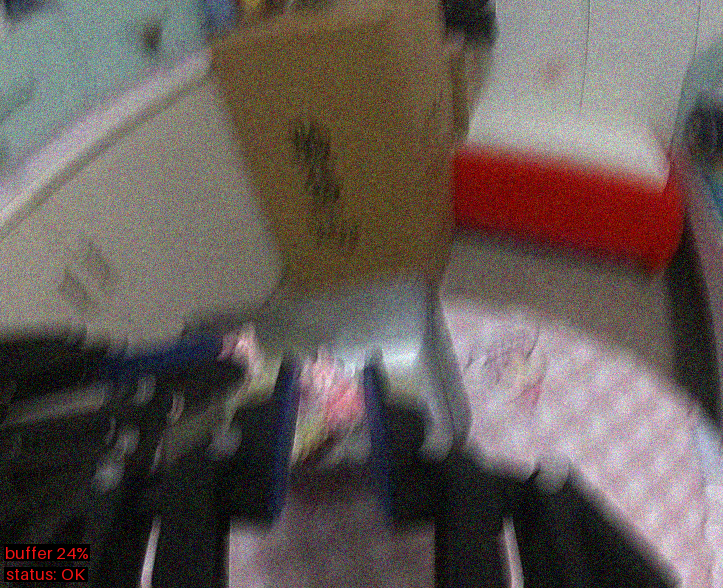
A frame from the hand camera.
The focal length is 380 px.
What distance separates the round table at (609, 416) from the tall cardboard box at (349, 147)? About 693 millimetres.
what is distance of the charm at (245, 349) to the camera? About 163 millimetres.
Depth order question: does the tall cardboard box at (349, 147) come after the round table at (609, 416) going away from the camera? Yes.
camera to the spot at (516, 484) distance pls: About 69 millimetres.
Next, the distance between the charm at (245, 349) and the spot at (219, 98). About 835 millimetres.
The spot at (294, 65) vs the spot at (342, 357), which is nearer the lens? The spot at (342, 357).
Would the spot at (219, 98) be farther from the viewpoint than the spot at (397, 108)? Yes.
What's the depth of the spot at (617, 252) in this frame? About 1033 millimetres.
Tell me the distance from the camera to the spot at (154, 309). About 778 millimetres.
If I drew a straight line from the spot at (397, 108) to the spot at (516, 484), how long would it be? About 690 millimetres.
